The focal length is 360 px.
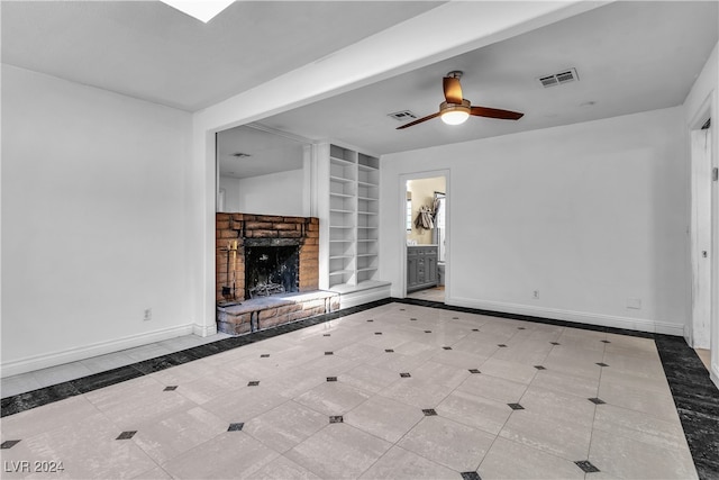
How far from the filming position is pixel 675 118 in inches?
167

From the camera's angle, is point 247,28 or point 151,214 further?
point 151,214

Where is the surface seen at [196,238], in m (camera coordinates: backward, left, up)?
(-4.33, 1.97, 0.01)

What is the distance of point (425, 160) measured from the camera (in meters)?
6.32

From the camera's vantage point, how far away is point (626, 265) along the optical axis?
4570mm

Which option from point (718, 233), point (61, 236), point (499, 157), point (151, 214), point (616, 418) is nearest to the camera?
point (616, 418)

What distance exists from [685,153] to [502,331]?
114 inches

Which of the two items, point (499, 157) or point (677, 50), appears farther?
point (499, 157)

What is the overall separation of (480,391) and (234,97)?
3665mm

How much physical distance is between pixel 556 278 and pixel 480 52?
3.48m

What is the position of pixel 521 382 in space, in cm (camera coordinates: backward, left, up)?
(-293, -132, -116)

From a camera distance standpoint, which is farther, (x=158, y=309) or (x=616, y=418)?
(x=158, y=309)

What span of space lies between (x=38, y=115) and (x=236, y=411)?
3140 millimetres

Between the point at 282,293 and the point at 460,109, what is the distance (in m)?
3.67

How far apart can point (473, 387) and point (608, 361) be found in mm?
1579

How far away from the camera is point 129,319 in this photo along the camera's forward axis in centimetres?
384

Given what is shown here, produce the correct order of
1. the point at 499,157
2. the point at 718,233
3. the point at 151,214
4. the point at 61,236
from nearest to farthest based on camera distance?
1. the point at 718,233
2. the point at 61,236
3. the point at 151,214
4. the point at 499,157

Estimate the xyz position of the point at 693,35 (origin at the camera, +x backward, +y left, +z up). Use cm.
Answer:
(-270, -251, 153)

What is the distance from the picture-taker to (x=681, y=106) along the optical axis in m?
4.18

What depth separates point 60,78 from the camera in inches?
130

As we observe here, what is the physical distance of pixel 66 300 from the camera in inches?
133

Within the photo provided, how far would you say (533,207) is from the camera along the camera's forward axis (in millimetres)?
5266

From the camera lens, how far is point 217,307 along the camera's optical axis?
447 cm
